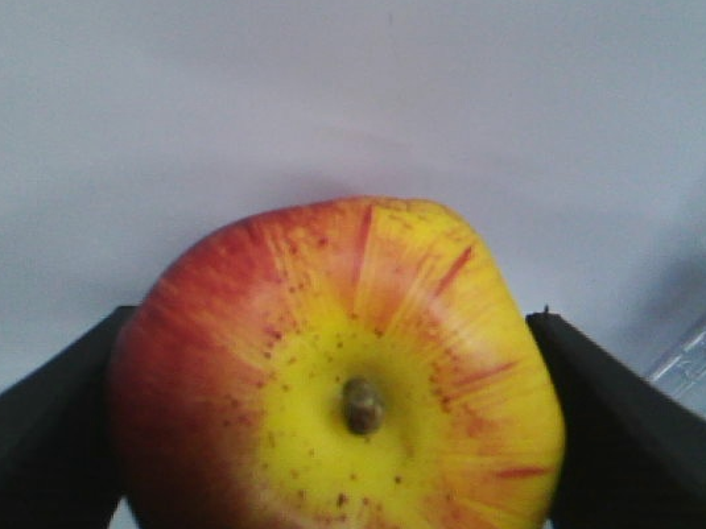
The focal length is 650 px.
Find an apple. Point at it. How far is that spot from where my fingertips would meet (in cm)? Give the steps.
Where the fingertips would meet: at (343, 357), depth ≈ 12.0 cm
Apple: at (330, 367), depth ≈ 9.2 cm
Forward = object depth − fingertip depth = 9.2 − 12.0 = -2.8 cm
Right of the fingertips ≈ -0.2 cm
Down from the fingertips ≈ -0.6 cm
Straight-line distance = √(forward² + right² + down²) = √((-2.8)² + (-0.2)² + (-0.6)²) = 2.9 cm
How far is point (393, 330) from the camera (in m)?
0.093
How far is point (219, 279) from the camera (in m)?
0.094
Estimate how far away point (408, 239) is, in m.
0.098
